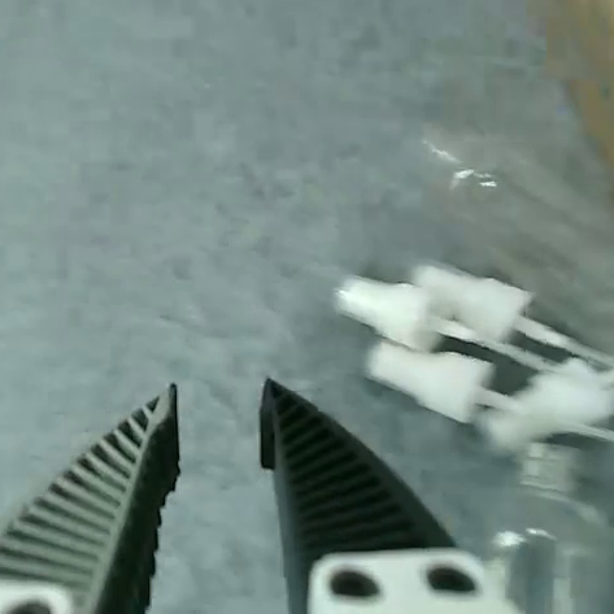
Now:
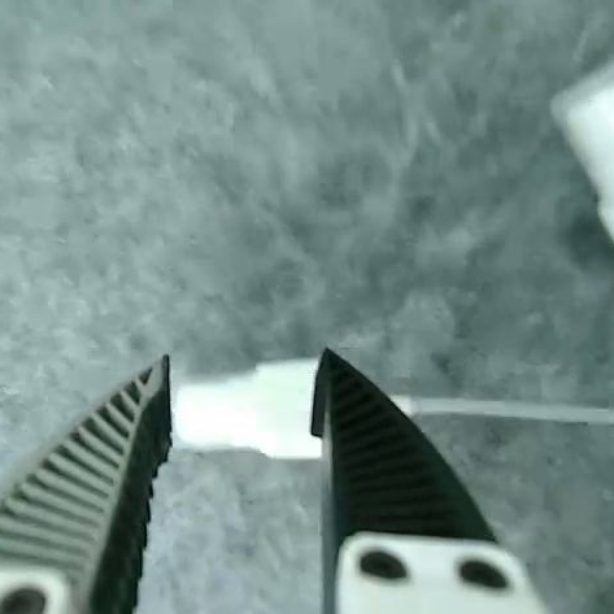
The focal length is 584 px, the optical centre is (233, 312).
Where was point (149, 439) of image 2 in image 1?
on the gripper
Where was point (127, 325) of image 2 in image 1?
hidden
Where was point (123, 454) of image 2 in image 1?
on the gripper
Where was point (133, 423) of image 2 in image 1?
on the gripper
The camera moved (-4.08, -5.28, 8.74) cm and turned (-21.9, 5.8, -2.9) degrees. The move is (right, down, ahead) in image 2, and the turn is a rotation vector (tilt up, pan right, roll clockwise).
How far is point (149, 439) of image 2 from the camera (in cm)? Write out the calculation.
Same point in image 1: it moves with the camera, so can't triangulate
Estimated depth ≈ 11.0 cm
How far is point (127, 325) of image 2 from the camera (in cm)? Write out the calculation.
Same point in image 1: hidden, so can't triangulate
Estimated depth ≈ 15.5 cm
